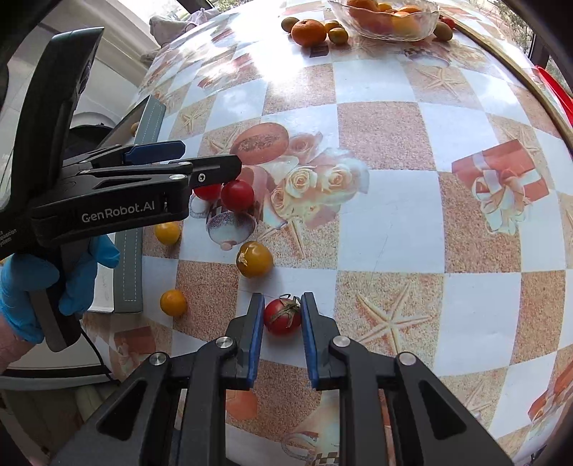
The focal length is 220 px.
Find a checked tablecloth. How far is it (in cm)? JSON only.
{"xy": [387, 222], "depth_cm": 11.8}
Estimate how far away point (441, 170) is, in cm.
10.8
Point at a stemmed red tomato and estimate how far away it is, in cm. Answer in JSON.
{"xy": [283, 316], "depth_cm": 10.6}
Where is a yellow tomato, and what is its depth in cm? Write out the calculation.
Pixel: (254, 259)
Edge pixels: (251, 241), (257, 277)
Apparent size = √((257 - 251)² + (277 - 241)²) = 36 px
True size ≈ 2.2 cm
Depth = focal length · true size / apparent size = 220 · 2.2 / 36 = 13.4 cm
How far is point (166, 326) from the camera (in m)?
0.17
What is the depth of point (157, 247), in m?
0.19
